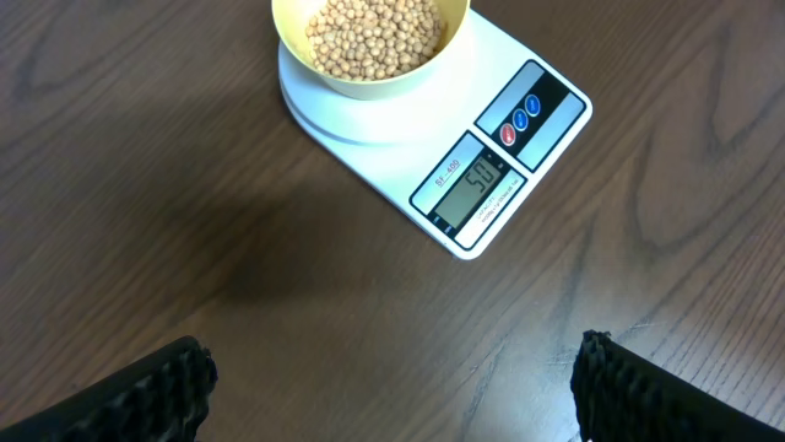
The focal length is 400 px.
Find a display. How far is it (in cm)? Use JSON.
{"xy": [478, 179], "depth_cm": 27.7}
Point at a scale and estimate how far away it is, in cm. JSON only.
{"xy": [454, 146], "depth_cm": 27.9}
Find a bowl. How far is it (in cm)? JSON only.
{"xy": [369, 87], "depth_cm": 23.4}
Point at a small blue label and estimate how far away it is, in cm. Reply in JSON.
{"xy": [532, 102], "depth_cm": 28.6}
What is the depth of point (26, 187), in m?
0.314
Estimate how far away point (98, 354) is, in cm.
28.4
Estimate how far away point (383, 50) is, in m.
0.262
